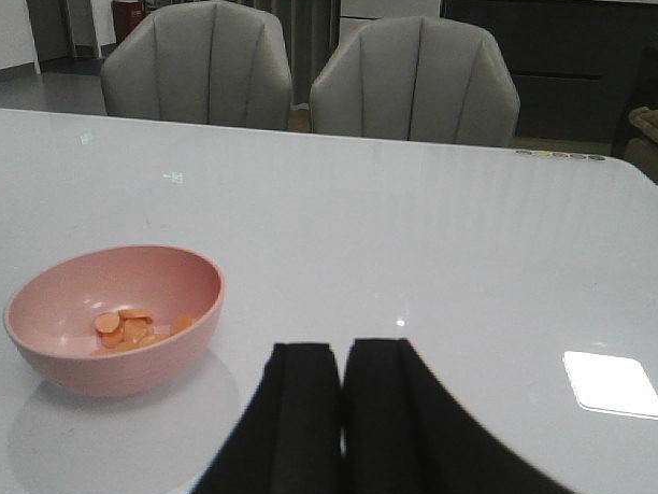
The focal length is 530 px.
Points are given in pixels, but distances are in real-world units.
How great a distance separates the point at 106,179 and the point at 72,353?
37.6 centimetres

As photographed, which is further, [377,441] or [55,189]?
[55,189]

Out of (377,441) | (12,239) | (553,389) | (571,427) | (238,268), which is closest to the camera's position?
(377,441)

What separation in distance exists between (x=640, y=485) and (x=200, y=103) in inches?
51.23

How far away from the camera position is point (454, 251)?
54.3 centimetres

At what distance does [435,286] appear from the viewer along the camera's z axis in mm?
481

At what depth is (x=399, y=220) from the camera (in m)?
0.61

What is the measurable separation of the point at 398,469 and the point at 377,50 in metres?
1.27

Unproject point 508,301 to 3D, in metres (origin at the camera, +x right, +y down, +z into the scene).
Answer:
(0.156, 0.048, 0.464)

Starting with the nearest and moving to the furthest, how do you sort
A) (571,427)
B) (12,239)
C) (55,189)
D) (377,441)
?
(377,441), (571,427), (12,239), (55,189)

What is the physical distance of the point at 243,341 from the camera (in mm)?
400

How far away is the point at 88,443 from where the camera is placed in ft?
1.02

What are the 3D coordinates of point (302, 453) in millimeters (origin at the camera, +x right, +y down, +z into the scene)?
(-4, 31, 81)

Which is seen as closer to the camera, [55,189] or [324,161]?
[55,189]

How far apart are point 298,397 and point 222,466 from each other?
2.1 cm

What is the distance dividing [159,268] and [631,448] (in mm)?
336

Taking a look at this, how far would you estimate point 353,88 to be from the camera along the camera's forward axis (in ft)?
4.07

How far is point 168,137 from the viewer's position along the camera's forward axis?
85.5 centimetres

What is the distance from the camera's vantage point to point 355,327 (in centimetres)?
42.2

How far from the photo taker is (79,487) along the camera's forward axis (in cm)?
28.7

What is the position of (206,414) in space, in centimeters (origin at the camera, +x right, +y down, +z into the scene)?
(-7.6, 10.5, 33.5)

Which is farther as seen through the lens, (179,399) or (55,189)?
(55,189)

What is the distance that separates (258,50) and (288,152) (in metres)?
0.59
